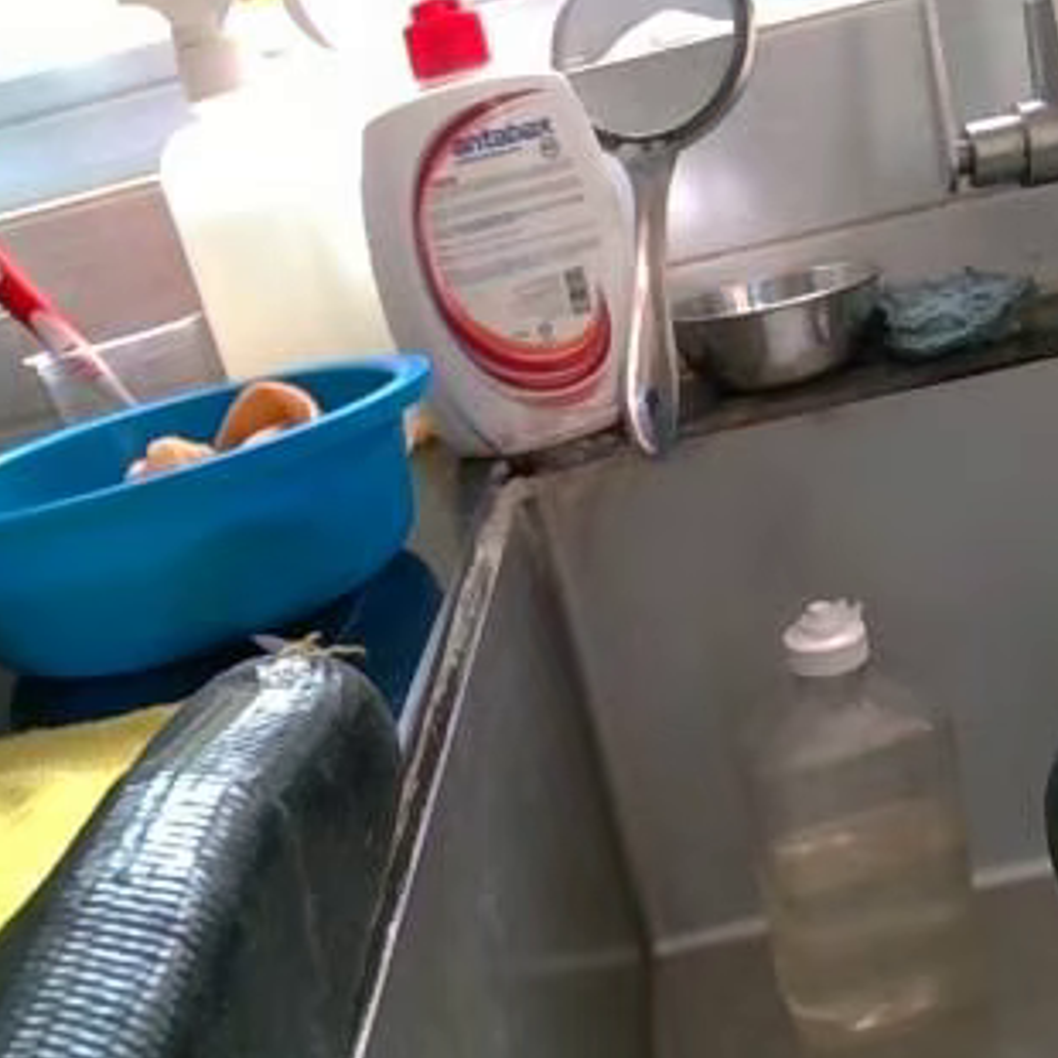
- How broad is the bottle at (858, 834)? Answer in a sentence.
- The estimated width of the bottle at (858, 834) is 7.7 centimeters.
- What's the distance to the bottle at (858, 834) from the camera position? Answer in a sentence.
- From the lens, the bottle at (858, 834) is about 49.5 centimeters away.
